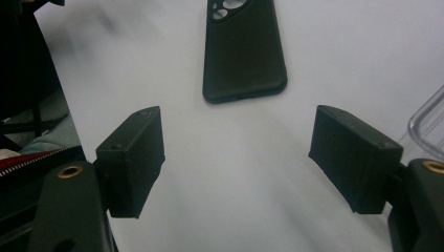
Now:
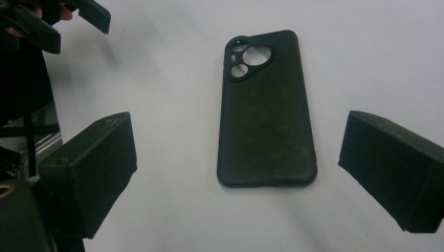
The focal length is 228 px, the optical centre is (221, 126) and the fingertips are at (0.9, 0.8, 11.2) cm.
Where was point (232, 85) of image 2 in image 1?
[215, 25]
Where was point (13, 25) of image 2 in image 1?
out of view
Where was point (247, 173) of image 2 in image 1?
[228, 87]
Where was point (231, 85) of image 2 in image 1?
[214, 25]
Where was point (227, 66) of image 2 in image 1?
[210, 12]
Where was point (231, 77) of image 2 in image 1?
[213, 19]
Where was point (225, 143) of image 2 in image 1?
[209, 69]
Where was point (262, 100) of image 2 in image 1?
[240, 33]
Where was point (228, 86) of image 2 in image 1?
[211, 26]
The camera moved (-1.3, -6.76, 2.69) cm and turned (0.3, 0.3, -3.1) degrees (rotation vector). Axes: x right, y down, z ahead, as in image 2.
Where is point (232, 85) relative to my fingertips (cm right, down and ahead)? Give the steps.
Match in image 1: (215, 25)
Lens distortion: small
With the camera's turn undone = (215, 25) rotated by (-0.3, -0.3, 3.1) degrees = (219, 26)
Shift in y = 26 - 85 = -59 px
Pixels from centre = 26 - 126 = -100 px
Depth = (focal length * move down - pixels from centre * move ahead) / shift = (228 * (-6.76) - (-100) * 2.69) / (-59) = (-1541.28 - (-269)) / (-59) = -1272.28 / (-59) = 21.6 cm
Right of the camera = (x - centre x) * depth / focal length = (232 - 221) * 21.6 / 228 = 1.0 cm
Down from the camera = (y - centre y) * depth / focal length = (85 - 126) * 21.6 / 228 = -3.9 cm
From the fingertips = (right, down, depth) - fingertips = (1.0, -3.9, 21.6) - (0.9, 0.8, 11.2) = (0.1, -4.7, 10.4) cm
Between the fingers? no
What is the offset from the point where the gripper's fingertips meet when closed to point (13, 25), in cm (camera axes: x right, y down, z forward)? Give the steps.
Match in image 1: out of view, so can't triangulate
Depth by eye: about 19.7 cm
Right of the camera = (x - centre x) * depth / focal length = (13 - 221) * 19.7 / 228 = -18.0 cm
Down from the camera = (y - centre y) * depth / focal length = (25 - 126) * 19.7 / 228 = -8.7 cm
From the fingertips = (right, down, depth) - fingertips = (-18.0, -8.7, 19.7) - (0.9, 0.8, 11.2) = (-18.9, -9.5, 8.5) cm
Between the fingers? no
